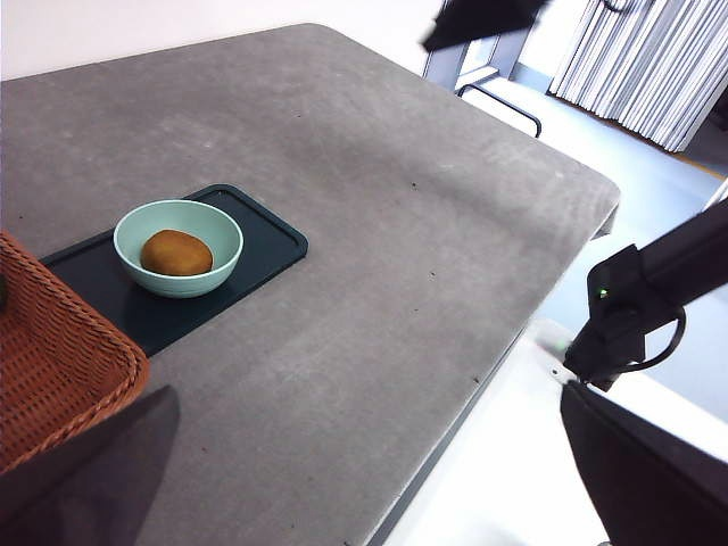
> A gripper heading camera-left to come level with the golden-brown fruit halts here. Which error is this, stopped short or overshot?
stopped short
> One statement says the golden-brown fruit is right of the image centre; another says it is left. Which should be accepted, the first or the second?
the second
